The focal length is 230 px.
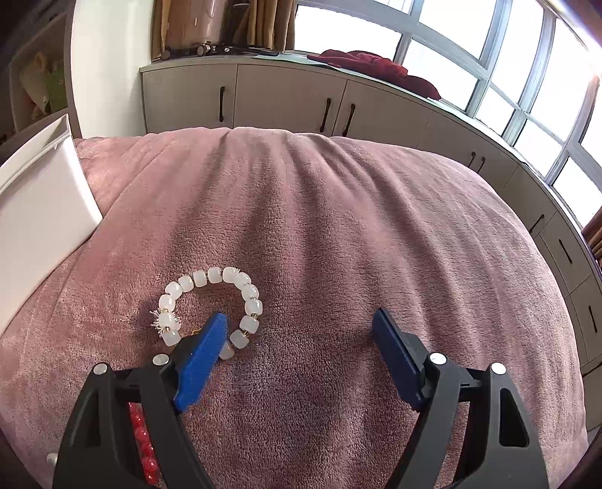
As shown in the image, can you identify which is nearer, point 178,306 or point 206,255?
point 178,306

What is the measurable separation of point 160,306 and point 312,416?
0.103 metres

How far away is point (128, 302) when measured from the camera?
0.392 feet

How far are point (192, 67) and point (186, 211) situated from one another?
69.2 cm

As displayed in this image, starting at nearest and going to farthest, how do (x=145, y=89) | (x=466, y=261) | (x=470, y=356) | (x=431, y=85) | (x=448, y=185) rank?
(x=470, y=356), (x=466, y=261), (x=448, y=185), (x=145, y=89), (x=431, y=85)

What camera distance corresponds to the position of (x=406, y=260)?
0.158m

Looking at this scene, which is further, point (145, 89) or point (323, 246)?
point (145, 89)

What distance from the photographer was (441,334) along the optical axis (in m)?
0.122

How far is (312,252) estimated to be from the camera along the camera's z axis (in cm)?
15.5

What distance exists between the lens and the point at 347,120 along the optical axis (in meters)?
0.701

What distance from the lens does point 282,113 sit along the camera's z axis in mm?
677

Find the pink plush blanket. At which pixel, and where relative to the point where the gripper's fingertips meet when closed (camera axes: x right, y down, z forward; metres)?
(338, 225), offset (0.028, -0.055, 0.043)

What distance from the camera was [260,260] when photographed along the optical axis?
15.0cm

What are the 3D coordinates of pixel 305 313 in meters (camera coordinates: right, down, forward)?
(0.003, 0.036, 0.127)

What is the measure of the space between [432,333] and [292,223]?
124 millimetres

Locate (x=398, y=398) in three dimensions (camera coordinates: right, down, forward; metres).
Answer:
(0.052, 0.079, 0.097)

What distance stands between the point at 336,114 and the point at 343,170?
0.594m

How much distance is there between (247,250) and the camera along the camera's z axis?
0.156 metres
